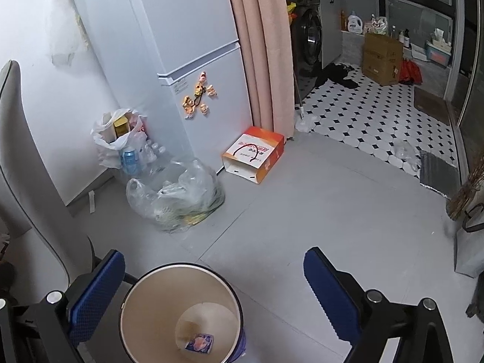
Please compare the round bin and the orange box and say which is nearer to the camera.
=> The round bin
Quick check: how far is the round bin located at column 177, row 302 from the orange box located at column 255, row 152, in cm?
=> 74.4 cm
Edge to edge, how wide is the orange box, in cm?
=> 21.5 cm
